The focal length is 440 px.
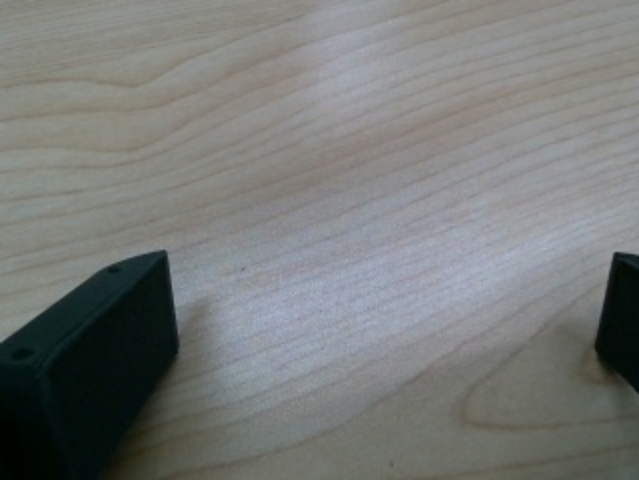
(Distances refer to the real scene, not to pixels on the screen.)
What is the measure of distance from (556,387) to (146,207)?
0.11 meters

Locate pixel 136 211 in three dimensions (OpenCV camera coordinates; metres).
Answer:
(-0.047, -0.007, 0.115)

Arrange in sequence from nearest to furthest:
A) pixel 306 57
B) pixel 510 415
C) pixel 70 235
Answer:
pixel 510 415
pixel 70 235
pixel 306 57

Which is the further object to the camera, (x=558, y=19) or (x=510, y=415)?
(x=558, y=19)

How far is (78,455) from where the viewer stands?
6.2cm

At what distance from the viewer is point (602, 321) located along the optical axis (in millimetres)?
83

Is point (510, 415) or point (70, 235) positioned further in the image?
point (70, 235)

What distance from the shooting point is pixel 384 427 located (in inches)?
3.47

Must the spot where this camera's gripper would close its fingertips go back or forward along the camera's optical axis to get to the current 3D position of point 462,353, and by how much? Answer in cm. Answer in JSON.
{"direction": "back", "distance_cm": 1.9}

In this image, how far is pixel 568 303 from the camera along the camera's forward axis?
0.10m

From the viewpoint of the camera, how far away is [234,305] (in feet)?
0.33

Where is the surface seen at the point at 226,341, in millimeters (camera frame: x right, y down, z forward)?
(-21, 23, 98)

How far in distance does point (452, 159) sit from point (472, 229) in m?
0.02

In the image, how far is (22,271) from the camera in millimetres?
109

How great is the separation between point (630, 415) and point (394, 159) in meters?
0.08

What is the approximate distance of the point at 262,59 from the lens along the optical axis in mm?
138

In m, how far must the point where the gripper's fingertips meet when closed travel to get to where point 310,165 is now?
0.03

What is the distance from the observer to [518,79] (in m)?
0.13

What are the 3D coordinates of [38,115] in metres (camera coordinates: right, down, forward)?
(-0.082, -0.037, 0.132)

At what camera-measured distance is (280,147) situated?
12.1 centimetres

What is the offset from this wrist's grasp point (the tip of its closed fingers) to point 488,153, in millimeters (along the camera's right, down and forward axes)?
(30, -31, 4)

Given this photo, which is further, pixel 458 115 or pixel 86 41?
pixel 86 41

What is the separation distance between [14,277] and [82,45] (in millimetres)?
81

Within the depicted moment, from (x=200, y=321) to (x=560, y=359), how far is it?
0.08 metres

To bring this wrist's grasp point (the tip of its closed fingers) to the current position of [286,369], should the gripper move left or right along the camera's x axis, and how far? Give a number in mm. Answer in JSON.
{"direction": "left", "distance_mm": 24}

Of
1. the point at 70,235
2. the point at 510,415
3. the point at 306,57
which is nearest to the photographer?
the point at 510,415
